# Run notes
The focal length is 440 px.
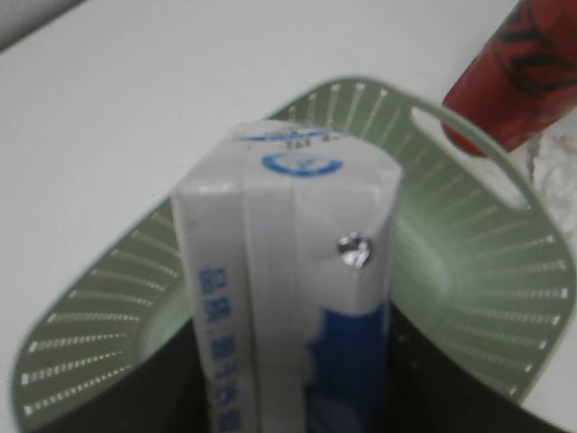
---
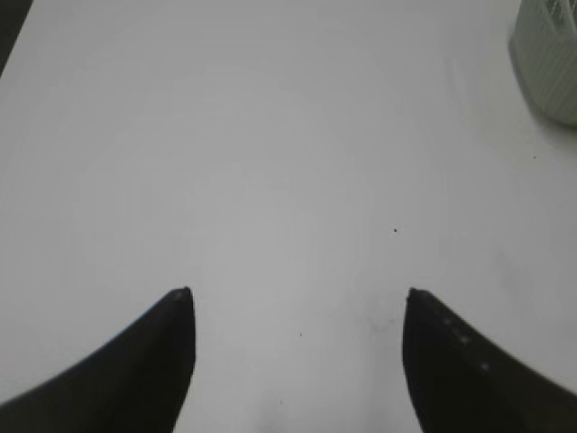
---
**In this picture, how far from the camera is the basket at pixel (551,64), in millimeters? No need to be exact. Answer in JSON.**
{"result_mm": 368}

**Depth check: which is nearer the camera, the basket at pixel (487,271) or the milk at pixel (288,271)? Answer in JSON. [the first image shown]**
{"result": "milk"}

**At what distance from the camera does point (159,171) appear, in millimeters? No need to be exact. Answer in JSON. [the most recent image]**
{"result_mm": 392}

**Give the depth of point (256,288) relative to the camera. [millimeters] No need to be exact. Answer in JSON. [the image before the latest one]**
{"result_mm": 78}

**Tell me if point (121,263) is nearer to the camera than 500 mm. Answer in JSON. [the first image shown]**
{"result": true}

